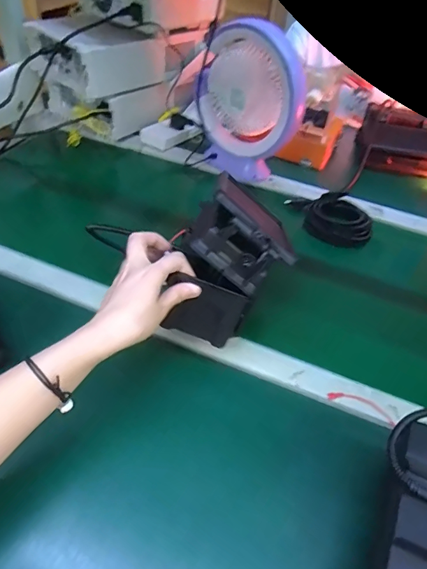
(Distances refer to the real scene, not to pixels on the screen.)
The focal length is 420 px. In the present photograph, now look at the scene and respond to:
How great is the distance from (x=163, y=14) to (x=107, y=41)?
0.445ft

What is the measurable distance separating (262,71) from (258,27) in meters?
0.074

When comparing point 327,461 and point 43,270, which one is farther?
point 43,270

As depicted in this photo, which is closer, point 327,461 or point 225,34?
point 327,461

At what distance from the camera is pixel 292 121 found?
2.494 ft

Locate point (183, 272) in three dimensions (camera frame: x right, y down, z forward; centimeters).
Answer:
(-3.2, -1.3, 45.1)

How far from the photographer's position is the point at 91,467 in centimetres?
41.7

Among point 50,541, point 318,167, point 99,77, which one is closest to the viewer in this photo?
point 50,541

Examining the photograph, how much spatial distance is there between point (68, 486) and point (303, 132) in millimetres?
798

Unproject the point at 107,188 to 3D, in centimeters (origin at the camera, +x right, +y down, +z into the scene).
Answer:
(-24.3, -21.9, 95.3)

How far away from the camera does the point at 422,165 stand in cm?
92.6

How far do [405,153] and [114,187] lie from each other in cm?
65.3

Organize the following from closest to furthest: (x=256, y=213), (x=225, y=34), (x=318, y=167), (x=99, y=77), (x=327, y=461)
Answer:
1. (x=327, y=461)
2. (x=256, y=213)
3. (x=225, y=34)
4. (x=99, y=77)
5. (x=318, y=167)

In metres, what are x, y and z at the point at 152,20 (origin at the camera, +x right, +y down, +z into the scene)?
(-0.118, -0.512, 0.806)

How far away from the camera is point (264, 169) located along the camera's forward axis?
0.857 m

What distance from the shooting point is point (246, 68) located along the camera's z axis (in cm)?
76.9

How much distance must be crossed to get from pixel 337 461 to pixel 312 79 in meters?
0.692

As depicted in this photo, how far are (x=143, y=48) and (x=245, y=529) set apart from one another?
83.8 cm

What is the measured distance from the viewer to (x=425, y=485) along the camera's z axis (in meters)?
0.351

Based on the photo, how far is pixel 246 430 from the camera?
456 millimetres

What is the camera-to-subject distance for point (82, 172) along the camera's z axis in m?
0.934

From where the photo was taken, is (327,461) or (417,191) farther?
(417,191)

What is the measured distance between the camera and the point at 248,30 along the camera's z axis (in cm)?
72.4
